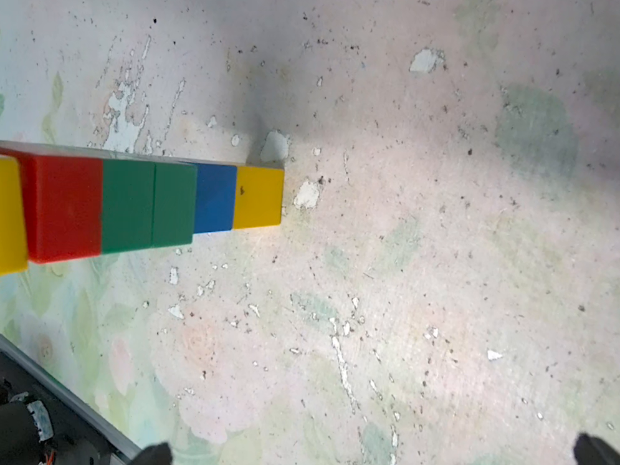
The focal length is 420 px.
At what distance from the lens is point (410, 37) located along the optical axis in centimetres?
20.2

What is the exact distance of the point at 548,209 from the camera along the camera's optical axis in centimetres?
17.3

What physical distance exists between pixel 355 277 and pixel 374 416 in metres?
0.072

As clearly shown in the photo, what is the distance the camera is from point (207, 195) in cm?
21.0

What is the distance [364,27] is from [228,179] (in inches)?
4.03

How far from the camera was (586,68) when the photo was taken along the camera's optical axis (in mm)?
159

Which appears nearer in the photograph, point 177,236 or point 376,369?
point 177,236

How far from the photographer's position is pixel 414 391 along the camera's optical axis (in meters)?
0.219

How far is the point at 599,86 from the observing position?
157 millimetres

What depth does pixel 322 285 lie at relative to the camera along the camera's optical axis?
0.247 meters

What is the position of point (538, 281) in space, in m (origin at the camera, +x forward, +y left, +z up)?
(0.179, -0.103, -0.021)

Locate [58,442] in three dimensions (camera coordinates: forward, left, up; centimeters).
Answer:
(41.9, 22.3, -17.7)

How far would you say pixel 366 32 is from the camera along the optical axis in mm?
216

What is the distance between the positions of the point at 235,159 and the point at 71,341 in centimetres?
25.1

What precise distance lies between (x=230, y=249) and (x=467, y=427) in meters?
0.172

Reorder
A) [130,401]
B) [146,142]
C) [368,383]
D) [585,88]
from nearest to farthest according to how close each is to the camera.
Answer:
[585,88] < [368,383] < [146,142] < [130,401]

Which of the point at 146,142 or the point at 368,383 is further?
the point at 146,142

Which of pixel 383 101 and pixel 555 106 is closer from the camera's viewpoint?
pixel 555 106

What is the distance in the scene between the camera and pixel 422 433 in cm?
21.9

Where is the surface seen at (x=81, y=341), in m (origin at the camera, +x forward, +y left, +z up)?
(0.403, 0.197, -0.089)

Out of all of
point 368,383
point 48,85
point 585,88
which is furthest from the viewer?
point 48,85

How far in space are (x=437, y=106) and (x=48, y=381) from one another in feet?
1.434

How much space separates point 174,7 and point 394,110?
180 mm
